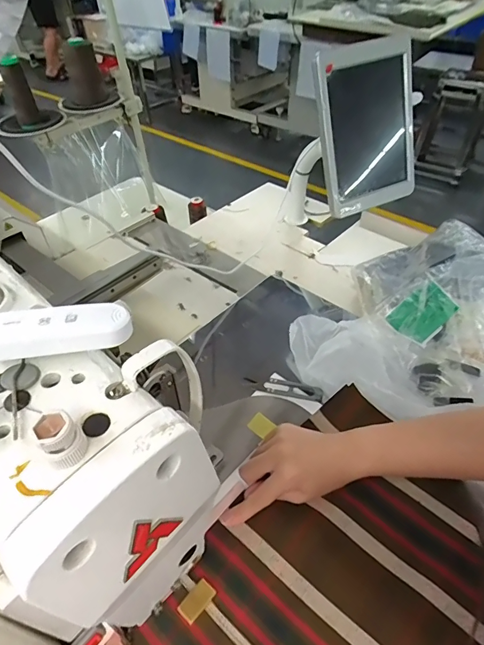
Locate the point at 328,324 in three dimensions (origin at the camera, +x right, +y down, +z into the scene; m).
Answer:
(0.114, 0.003, 0.540)

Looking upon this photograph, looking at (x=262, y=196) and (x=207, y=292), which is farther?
(x=262, y=196)

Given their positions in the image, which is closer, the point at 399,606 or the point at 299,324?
the point at 399,606

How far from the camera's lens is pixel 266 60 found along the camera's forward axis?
7.819 feet

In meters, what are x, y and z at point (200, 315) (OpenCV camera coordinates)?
(-0.063, -0.011, 0.621)

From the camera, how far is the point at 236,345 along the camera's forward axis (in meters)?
0.59

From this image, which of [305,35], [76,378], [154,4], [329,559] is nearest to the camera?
[76,378]

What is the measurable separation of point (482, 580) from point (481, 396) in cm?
20.4

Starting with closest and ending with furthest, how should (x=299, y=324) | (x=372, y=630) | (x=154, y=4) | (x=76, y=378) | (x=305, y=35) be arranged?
1. (x=76, y=378)
2. (x=372, y=630)
3. (x=299, y=324)
4. (x=154, y=4)
5. (x=305, y=35)

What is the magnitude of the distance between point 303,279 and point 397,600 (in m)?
0.46

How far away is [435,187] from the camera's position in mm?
2587

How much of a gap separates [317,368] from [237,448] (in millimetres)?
138

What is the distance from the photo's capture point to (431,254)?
539 millimetres

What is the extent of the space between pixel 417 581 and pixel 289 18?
2.65 m

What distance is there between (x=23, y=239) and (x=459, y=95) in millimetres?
2183

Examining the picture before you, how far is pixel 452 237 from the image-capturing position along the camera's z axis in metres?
0.58

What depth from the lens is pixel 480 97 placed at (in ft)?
5.89

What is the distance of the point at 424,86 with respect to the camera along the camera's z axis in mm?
2163

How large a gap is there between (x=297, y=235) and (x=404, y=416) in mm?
437

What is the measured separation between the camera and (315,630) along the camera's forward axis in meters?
0.34

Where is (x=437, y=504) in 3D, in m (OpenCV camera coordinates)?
(0.198, 0.184, 0.414)

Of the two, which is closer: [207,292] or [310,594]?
[310,594]

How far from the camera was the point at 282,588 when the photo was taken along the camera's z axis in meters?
0.36
